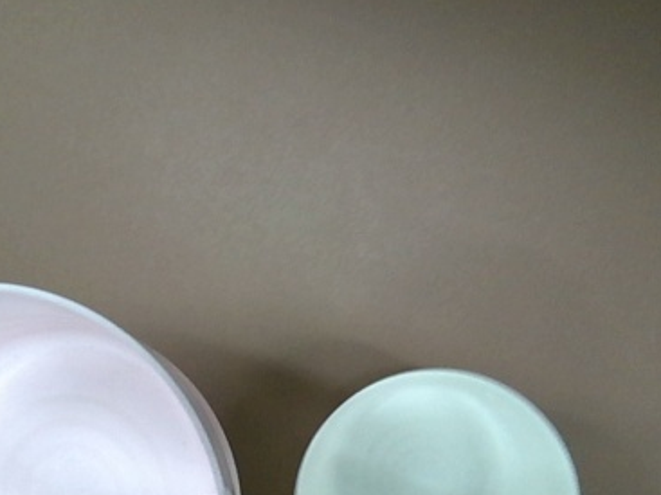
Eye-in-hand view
**Question:** Camera distance of the spot at pixel <588, 53>?
**Answer:** 0.343m

**Question:** Would you say the white bowl at <434, 494> lies more than 0.5m from where the camera is?
**Answer:** no

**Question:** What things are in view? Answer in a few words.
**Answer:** Two round dishes on a brown surface

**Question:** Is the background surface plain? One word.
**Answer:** Yes

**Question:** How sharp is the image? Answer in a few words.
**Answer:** Slightly blurry and soft

**Question:** How far into the scene is the spot at pixel <240, 69>, counting from the camera?
**Answer:** 0.346m

**Question:** distance camera the spot at pixel <604, 98>
**Answer:** 0.342m

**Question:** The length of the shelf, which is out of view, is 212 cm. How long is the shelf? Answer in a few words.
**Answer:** 212 cm

